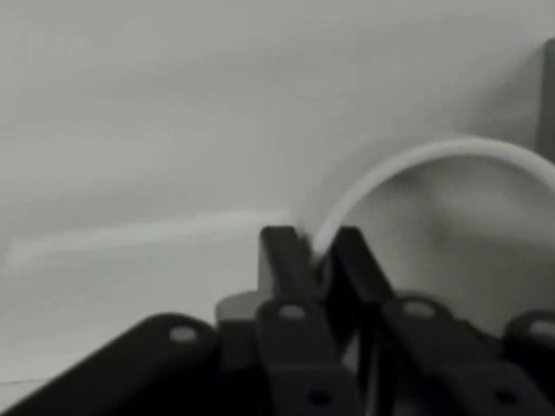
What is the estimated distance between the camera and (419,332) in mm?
126

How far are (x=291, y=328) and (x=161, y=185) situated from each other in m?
0.25

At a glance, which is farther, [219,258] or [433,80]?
[219,258]

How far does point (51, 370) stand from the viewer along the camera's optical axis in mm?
457

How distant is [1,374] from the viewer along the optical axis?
459mm

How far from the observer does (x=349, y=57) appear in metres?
0.33

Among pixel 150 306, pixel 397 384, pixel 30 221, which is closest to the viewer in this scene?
pixel 397 384

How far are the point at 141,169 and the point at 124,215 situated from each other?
0.03m

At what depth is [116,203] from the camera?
37.0 centimetres

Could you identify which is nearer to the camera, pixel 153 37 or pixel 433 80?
pixel 153 37

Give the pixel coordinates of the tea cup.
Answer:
(471,235)

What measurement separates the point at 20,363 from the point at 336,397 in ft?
1.28

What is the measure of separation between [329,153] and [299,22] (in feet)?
0.22

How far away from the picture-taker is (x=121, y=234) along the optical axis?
38.3 centimetres

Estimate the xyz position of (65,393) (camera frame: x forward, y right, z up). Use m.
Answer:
(0.104, -0.029, -0.025)

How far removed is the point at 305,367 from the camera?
107mm

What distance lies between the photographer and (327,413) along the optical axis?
97mm

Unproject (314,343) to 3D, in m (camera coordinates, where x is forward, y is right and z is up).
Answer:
(0.121, 0.005, -0.020)
